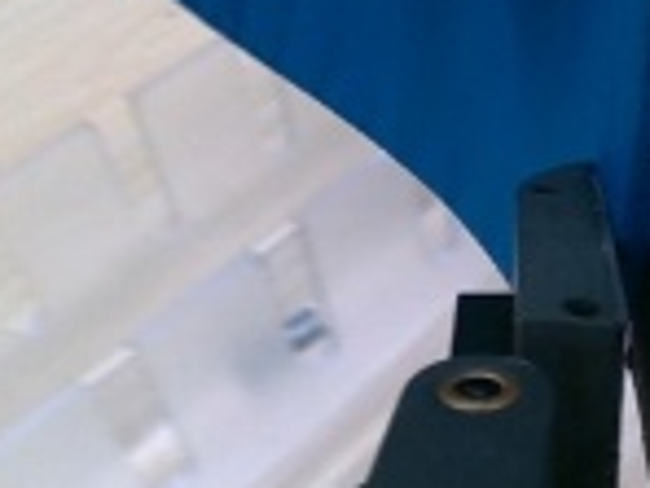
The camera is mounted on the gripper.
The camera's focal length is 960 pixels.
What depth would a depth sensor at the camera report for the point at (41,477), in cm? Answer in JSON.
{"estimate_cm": 18.6}
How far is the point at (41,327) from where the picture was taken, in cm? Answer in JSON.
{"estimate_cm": 26.1}
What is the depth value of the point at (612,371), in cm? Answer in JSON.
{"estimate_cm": 7.8}
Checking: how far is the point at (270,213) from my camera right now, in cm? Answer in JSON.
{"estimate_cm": 29.0}
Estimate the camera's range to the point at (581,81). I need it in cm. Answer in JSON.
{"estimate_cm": 11.7}
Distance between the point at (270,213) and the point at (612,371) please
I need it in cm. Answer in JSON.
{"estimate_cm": 21.6}
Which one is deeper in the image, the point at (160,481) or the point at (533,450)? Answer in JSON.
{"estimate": "point at (160,481)"}
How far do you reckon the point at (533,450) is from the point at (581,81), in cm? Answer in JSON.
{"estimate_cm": 6.3}
